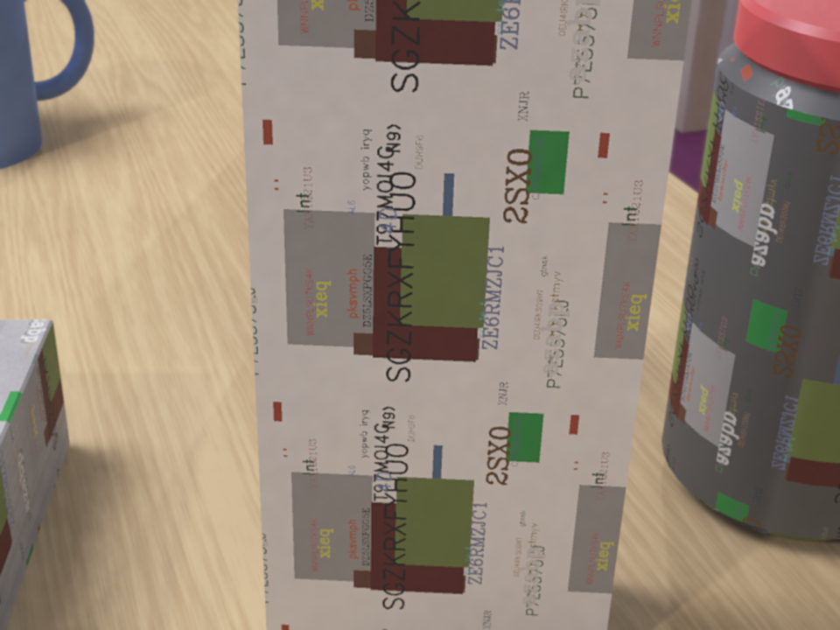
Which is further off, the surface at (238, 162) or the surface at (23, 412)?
the surface at (238, 162)

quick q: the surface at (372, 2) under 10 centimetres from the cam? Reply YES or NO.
NO

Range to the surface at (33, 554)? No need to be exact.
about 35 centimetres

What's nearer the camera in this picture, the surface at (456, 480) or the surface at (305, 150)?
the surface at (305, 150)

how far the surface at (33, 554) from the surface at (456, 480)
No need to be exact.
about 14 centimetres

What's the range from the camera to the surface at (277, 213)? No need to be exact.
about 26 centimetres

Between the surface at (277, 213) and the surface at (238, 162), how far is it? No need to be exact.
about 36 centimetres

